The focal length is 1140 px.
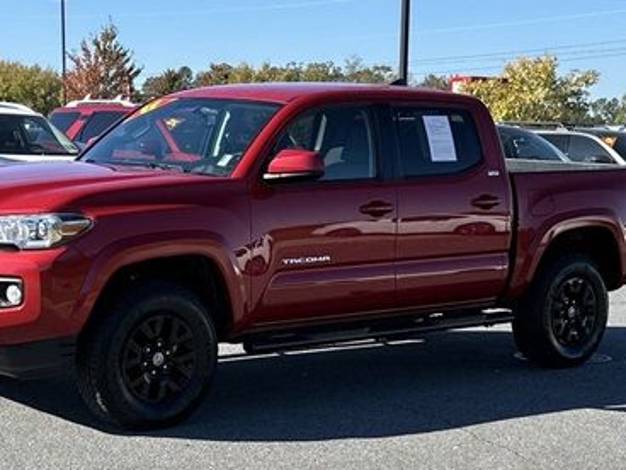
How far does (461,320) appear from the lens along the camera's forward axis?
7.78 m

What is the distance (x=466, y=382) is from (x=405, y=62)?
1264 centimetres

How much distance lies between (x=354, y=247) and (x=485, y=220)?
1.18 metres

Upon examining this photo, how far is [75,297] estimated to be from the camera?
5.82 metres

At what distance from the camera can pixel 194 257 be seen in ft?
21.1

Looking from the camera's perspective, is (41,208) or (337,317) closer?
(41,208)

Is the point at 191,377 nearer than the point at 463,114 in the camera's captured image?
Yes

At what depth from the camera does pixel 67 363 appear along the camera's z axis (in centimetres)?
592

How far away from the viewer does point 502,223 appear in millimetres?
7843

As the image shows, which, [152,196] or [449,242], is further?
[449,242]

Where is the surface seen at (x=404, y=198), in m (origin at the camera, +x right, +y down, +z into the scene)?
(0.57, -0.23, 7.26)

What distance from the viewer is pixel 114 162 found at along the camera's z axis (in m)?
7.09

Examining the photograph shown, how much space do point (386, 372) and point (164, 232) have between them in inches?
104

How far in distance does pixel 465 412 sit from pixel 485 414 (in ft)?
0.41

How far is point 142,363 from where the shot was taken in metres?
6.18

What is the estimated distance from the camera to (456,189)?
7.58m

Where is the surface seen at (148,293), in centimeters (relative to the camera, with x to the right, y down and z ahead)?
(-89, 32, 612)

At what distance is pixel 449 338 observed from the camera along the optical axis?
966 cm

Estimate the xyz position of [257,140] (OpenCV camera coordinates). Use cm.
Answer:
(-33, -55, 674)

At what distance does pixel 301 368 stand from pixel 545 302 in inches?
70.5

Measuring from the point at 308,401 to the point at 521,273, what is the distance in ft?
6.20
